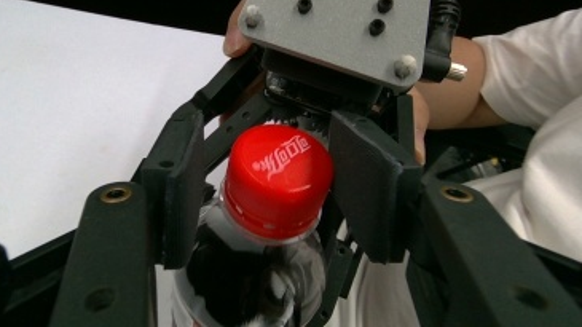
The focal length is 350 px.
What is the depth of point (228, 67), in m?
0.158
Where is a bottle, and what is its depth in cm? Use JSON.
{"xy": [249, 283], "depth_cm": 11.3}
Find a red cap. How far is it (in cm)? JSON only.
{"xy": [279, 166], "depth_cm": 10.2}
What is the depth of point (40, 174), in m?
0.321
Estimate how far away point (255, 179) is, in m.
0.099
